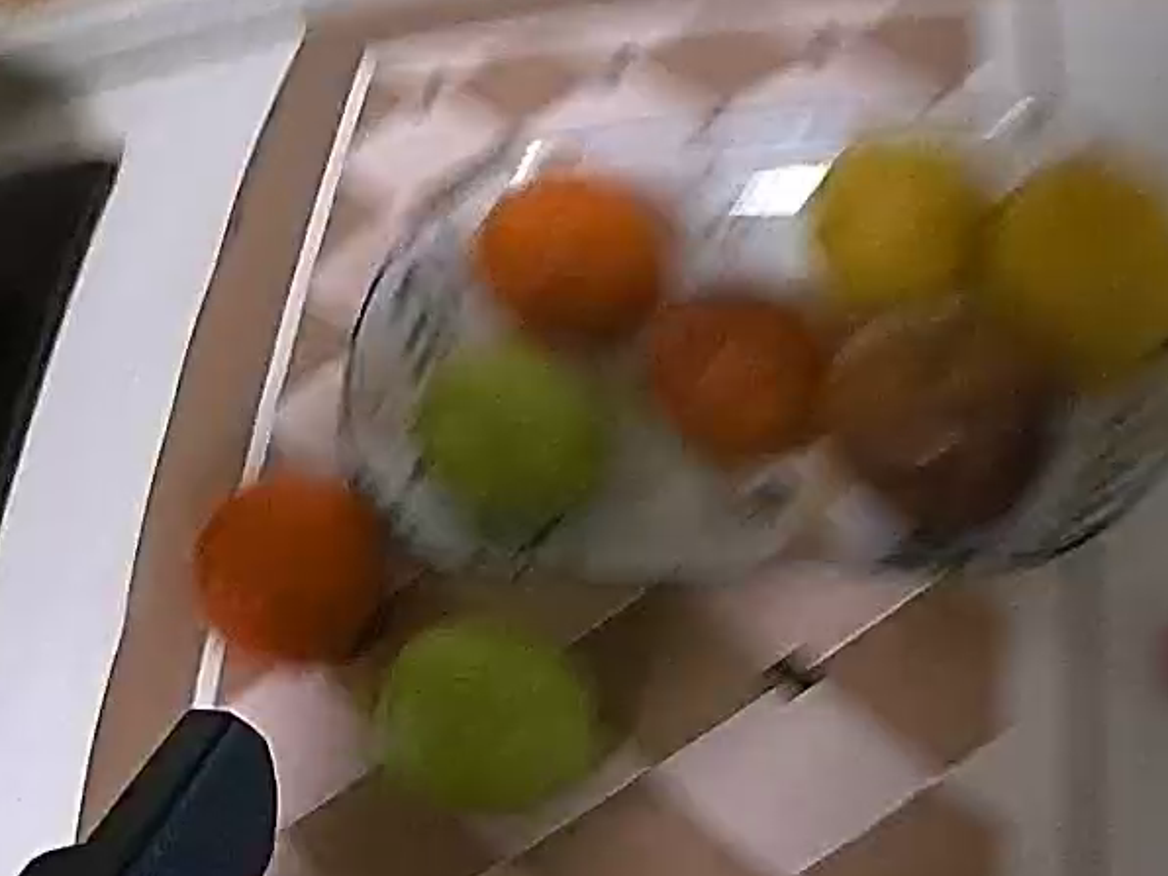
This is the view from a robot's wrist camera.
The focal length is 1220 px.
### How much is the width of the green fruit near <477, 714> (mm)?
I'd estimate 60 millimeters.

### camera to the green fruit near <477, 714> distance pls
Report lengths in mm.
It's roughly 306 millimeters from the lens.

